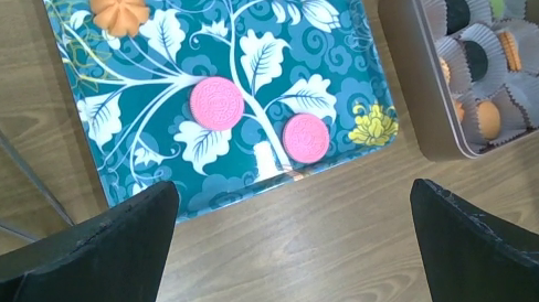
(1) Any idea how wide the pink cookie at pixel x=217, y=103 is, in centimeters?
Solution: 4cm
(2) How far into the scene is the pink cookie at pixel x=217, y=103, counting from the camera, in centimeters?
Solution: 35cm
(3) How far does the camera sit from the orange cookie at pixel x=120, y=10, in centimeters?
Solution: 32cm
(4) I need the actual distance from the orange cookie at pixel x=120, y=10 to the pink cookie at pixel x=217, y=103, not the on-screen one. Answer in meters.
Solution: 0.10m
